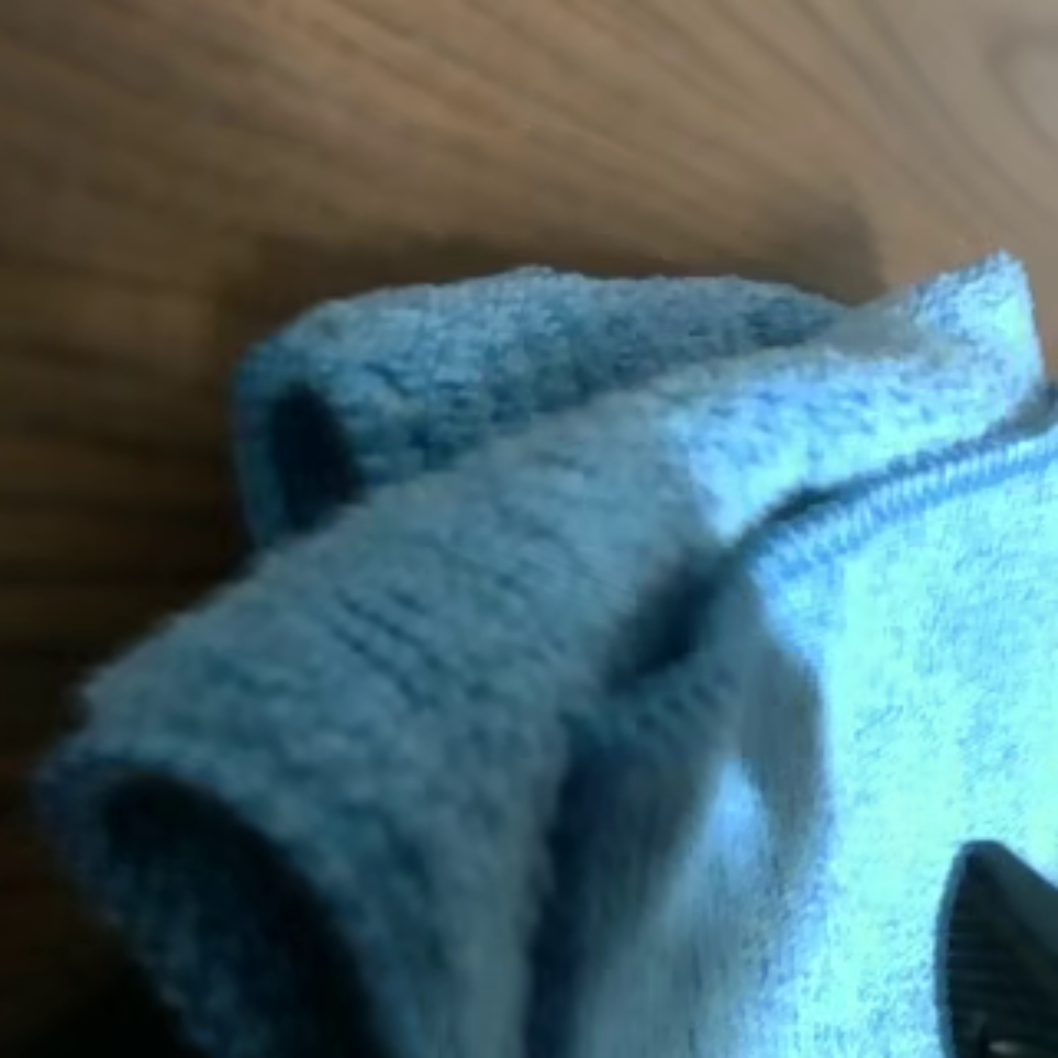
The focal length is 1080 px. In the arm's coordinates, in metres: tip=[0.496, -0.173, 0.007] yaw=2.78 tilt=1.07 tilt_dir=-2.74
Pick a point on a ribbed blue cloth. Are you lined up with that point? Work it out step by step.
Ribbed blue cloth: pixel (522, 799)
Spot straight below the gripper: (633, 887)
Offset right in the image ≈ -0.022 m
Offset up in the image ≈ 0.010 m
Image right, in the arm's axes = (cos(yaw), sin(yaw)) = (cos(2.78), sin(2.78)) = (-0.935, 0.354)
Image up, in the arm's axes = (-sin(yaw), cos(yaw)) = (-0.354, -0.935)
Move = offset right × image right + offset up × image up = -0.022 × (-0.935, 0.354) + 0.010 × (-0.354, -0.935) = (0.017, -0.017) m
Goal = tip + move = (0.496, -0.173) + (0.017, -0.017) = (0.513, -0.190) m
Distance to move = √(0.017² + (-0.017)²) = 0.024 m
Lined up (within 0.02 m)? 0.024 ≥ 0.02, so no
